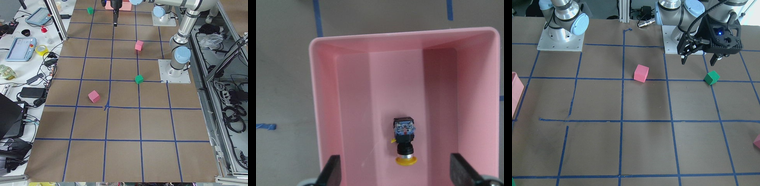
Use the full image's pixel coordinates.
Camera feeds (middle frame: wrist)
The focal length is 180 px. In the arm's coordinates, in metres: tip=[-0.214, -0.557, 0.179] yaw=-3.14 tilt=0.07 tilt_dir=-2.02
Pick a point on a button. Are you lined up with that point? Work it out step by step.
Button: pixel (405, 141)
Spot straight below the gripper: (385, 121)
Gap right in the picture: about 0.033 m
Gap up in the picture: about -0.030 m
Picture right, in the arm's axes = (cos(yaw), sin(yaw)) = (cos(-3.14), sin(-3.14)) = (-1.000, -0.002)
Picture up, in the arm's axes = (-sin(yaw), cos(yaw)) = (0.002, -1.000)
Move = gap right * picture right + gap up * picture up = 0.033 * (-1.000, -0.002) + (-0.030) * (0.002, -1.000) = (-0.033, 0.030) m
New position = tip + move = (-0.214, -0.557) + (-0.033, 0.030) = (-0.247, -0.527) m
Length of the move = sqrt((-0.033)^2 + 0.030^2) = 0.045 m
Lined up (within 0.02 m)? 0.045 >= 0.02, so no
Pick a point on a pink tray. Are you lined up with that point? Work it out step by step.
Pink tray: pixel (325, 96)
Spot straight below the gripper: (385, 121)
Gap right in the picture: about -0.089 m
Gap up in the picture: about 0.051 m
Picture right, in the arm's axes = (cos(yaw), sin(yaw)) = (cos(-3.14), sin(-3.14)) = (-1.000, -0.002)
Picture up, in the arm's axes = (-sin(yaw), cos(yaw)) = (0.002, -1.000)
Move = gap right * picture right + gap up * picture up = -0.089 * (-1.000, -0.002) + 0.051 * (0.002, -1.000) = (0.089, -0.051) m
New position = tip + move = (-0.214, -0.557) + (0.089, -0.051) = (-0.125, -0.608) m
Length of the move = sqrt(0.089^2 + (-0.051)^2) = 0.103 m
Lined up (within 0.02 m)? 0.103 >= 0.02, so no
